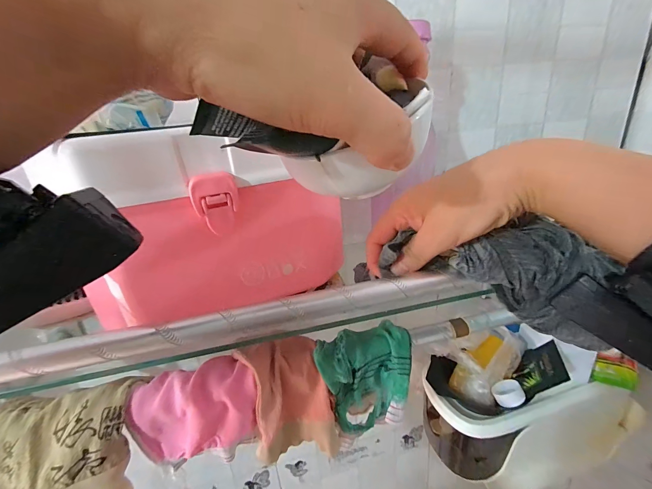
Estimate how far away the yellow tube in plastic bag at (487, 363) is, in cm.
40.6
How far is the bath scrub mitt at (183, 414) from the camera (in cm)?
27.8
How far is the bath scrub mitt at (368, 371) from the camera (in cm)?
30.9
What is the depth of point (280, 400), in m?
0.261
